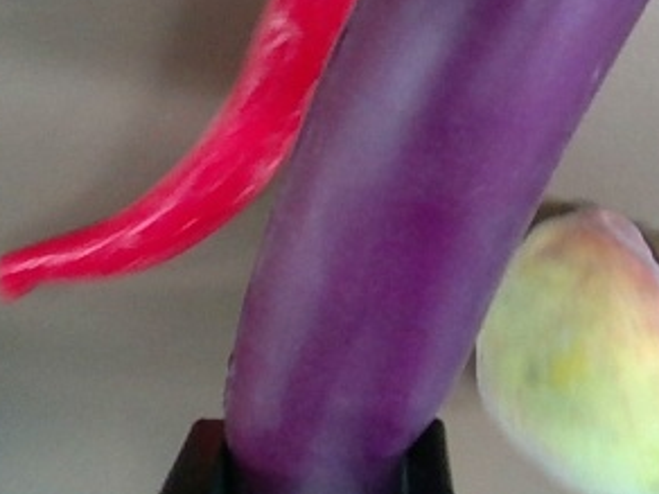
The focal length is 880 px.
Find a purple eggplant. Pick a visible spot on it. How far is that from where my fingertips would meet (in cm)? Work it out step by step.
Where the fingertips would meet: at (315, 471), depth ≈ 16.4 cm
Purple eggplant: at (502, 5), depth ≈ 11.2 cm
Ahead = object depth - fingertip depth = 11.2 - 16.4 = -5.2 cm
Right of the fingertips ≈ 2.7 cm
Down from the fingertips ≈ -7.9 cm
Total distance = sqrt(ahead^2 + right^2 + down^2) = sqrt((-5.2)^2 + 2.7^2 + (-7.9)^2) = 9.8 cm
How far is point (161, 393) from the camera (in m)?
0.249
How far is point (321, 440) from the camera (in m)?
0.132
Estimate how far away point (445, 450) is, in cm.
14.8
